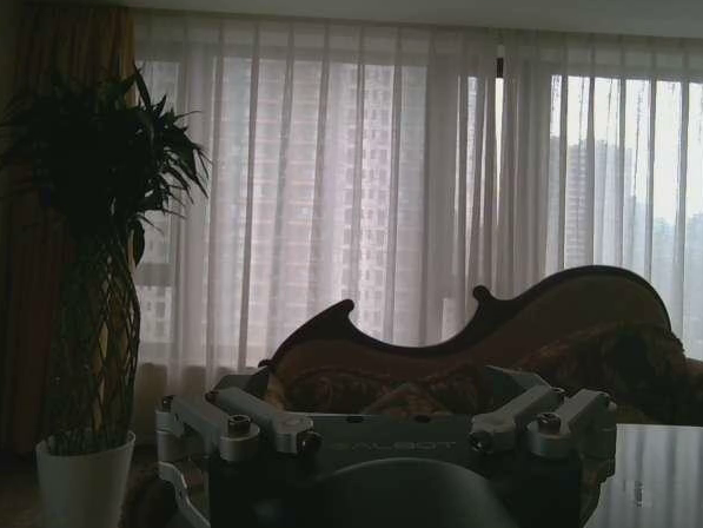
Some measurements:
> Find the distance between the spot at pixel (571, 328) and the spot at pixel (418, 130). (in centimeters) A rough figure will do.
128 cm
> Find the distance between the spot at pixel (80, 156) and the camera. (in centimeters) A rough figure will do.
That's 160 cm.
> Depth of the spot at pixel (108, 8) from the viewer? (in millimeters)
Around 2300 mm.
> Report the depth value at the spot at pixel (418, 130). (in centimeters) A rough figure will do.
The depth is 247 cm.
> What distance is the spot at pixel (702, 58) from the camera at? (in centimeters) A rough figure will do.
It's 253 cm away.
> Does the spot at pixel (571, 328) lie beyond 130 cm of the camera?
Yes.
